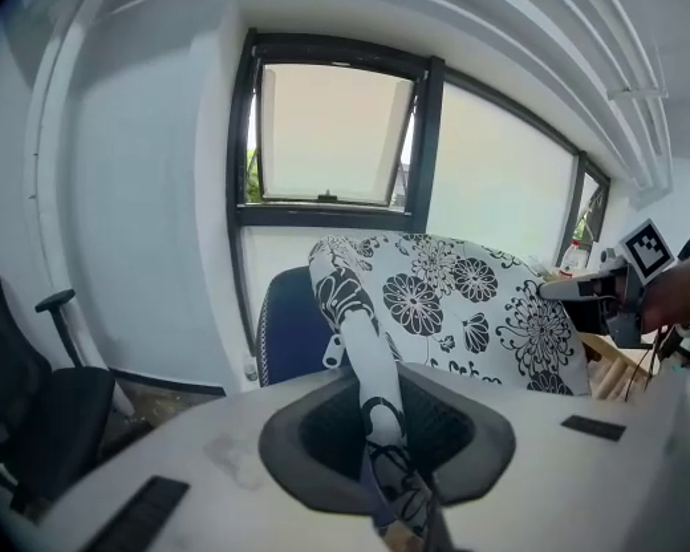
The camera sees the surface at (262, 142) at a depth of 32.9 in.
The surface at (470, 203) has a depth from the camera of 36.7 in.
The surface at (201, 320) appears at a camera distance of 26.9 in.
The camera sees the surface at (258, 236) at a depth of 35.6 in.
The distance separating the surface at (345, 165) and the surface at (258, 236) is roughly 21.7 in.
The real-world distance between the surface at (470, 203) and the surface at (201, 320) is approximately 54.3 in.
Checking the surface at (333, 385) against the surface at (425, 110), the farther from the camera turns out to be the surface at (425, 110).
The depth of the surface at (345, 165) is 36.4 in.
